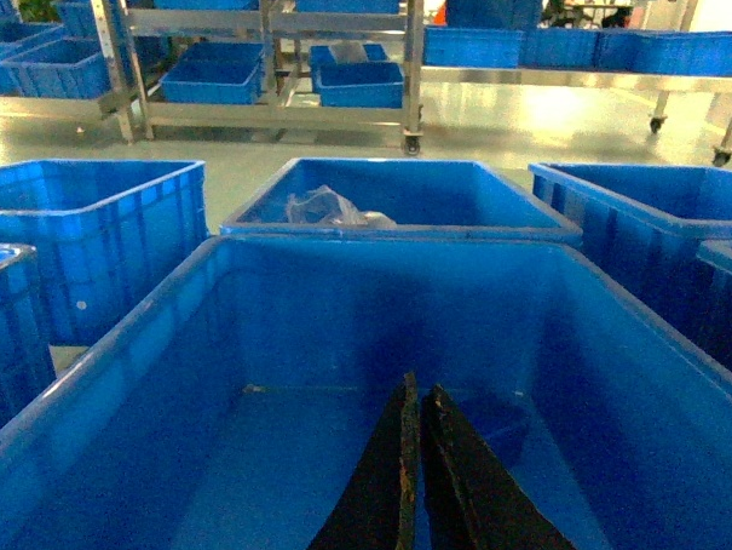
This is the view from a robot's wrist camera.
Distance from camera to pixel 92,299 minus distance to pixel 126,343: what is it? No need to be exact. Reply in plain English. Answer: It's 29 cm deeper.
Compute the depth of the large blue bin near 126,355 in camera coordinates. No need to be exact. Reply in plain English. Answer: That's 26 cm.
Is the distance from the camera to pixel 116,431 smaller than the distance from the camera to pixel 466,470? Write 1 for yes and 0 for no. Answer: 0
